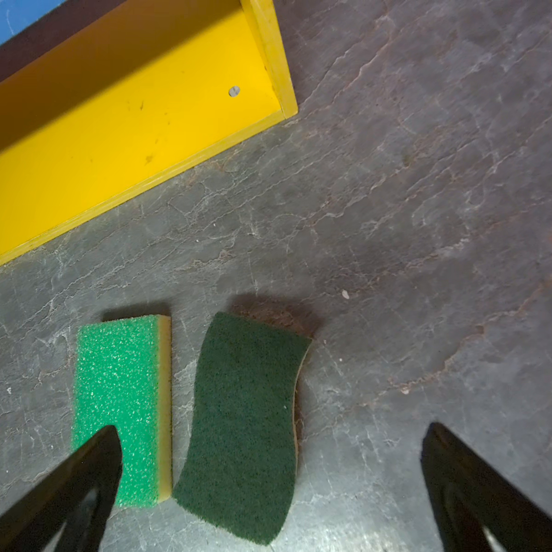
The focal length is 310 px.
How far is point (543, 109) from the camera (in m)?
0.201
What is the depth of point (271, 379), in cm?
18.7
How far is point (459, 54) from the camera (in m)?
0.224
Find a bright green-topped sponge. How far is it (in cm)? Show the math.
Location: (117, 382)
Edge pixels: (74, 411), (171, 410)
Size in the image = sqrt((171 - 74)^2 + (411 - 410)^2) = 97 px
Physical size ≈ 7.1 cm
Distance from the camera = focal length * physical size / size in the image = 310 * 7.1 / 97 = 22.7 cm
